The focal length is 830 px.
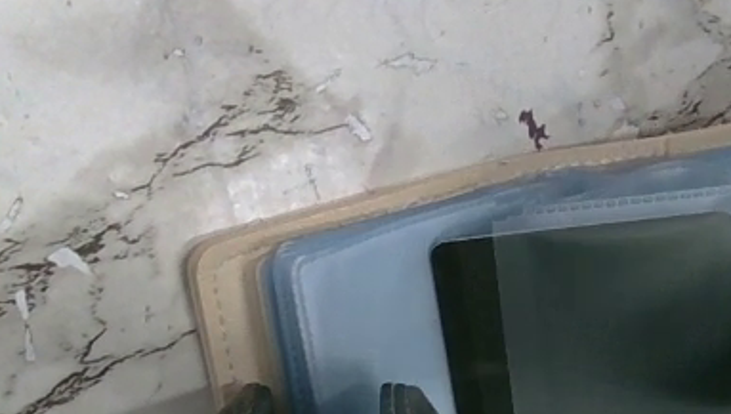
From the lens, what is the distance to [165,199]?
0.449ft

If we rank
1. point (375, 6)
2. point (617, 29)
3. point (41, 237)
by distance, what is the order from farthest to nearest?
point (617, 29) > point (375, 6) > point (41, 237)

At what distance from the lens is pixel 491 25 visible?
0.533 ft

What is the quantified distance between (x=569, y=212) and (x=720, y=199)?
37 millimetres

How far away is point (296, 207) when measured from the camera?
0.149 meters

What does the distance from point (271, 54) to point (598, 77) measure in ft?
0.243

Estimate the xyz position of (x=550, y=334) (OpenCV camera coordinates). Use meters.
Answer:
(0.035, 0.024, 0.155)

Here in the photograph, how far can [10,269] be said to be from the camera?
0.416ft

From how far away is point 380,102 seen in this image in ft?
0.503

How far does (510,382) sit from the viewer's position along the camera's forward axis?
6.14 inches

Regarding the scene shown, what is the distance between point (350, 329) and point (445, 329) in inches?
0.78

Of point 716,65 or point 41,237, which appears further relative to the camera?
point 716,65

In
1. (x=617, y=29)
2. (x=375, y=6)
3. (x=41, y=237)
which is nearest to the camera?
(x=41, y=237)

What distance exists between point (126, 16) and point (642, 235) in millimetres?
98

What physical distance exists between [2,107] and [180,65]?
0.090 feet

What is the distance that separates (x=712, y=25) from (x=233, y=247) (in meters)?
0.122

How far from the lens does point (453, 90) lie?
0.161 meters

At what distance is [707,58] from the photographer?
0.193 m

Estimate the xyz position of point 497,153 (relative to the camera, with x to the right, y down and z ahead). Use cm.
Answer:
(2.7, -1.0, 16.9)

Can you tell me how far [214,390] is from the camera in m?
0.146

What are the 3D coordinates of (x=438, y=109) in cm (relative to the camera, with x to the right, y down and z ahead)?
(1.4, -1.8, 16.0)

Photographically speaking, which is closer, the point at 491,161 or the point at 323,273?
the point at 323,273

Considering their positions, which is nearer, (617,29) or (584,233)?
(584,233)
